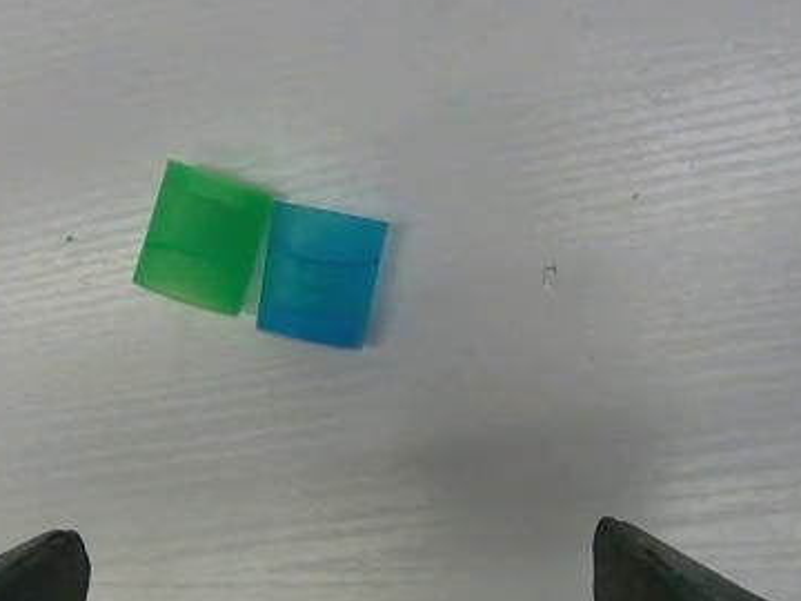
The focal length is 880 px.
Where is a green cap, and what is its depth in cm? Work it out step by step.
Location: (208, 232)
Endpoints: (185, 301), (223, 177)
Apparent size = √((223 − 185)² + (301 − 177)²) = 130 px
True size ≈ 3.0 cm
Depth = focal length × true size / apparent size = 880 × 3.0 / 130 = 20.3 cm
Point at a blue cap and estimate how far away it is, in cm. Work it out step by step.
Location: (325, 254)
Endpoints: (307, 338), (332, 212)
Apparent size = √((332 − 307)² + (338 − 212)²) = 128 px
True size ≈ 2.9 cm
Depth = focal length × true size / apparent size = 880 × 2.9 / 128 = 19.9 cm
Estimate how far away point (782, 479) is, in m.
0.201
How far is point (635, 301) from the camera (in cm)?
20.1
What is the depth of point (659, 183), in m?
0.195
